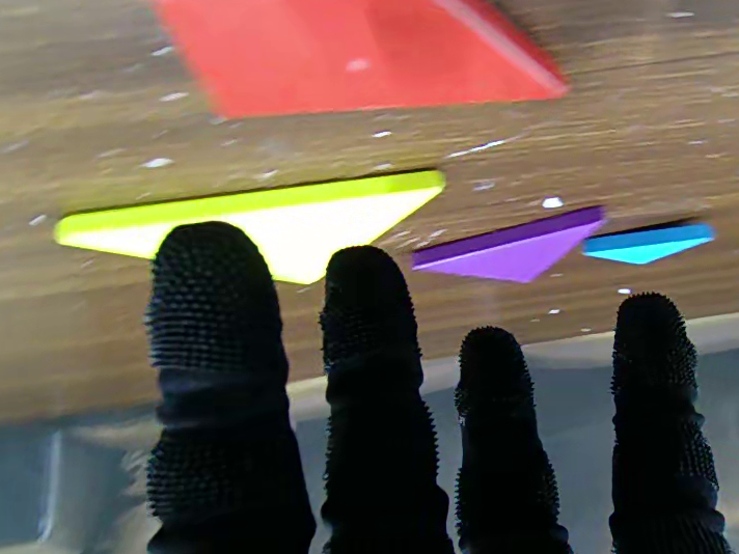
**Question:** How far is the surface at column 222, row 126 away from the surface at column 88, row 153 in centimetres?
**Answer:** 4.2 cm

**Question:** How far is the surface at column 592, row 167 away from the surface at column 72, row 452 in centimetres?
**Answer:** 54.2 cm

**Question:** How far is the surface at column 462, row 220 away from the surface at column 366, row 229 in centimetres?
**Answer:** 4.3 cm

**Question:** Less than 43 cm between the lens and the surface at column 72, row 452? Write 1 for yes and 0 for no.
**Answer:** 0

